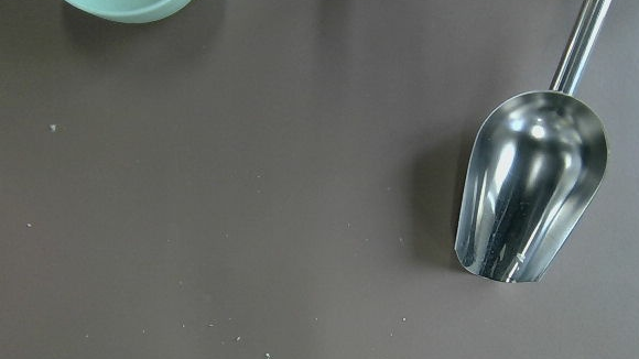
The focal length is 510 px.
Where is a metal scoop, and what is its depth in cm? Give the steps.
Pixel: (537, 165)
Edge pixels: (500, 105), (605, 141)
Size in the image = sqrt((605 - 500)^2 + (141 - 105)^2) = 111 px
Real size: about 7.8 cm
Distance = focal length * real size / size in the image = 510 * 7.8 / 111 = 35.8 cm
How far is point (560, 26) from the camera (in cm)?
40.8
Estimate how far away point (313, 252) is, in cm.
40.9
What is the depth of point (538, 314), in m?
0.404
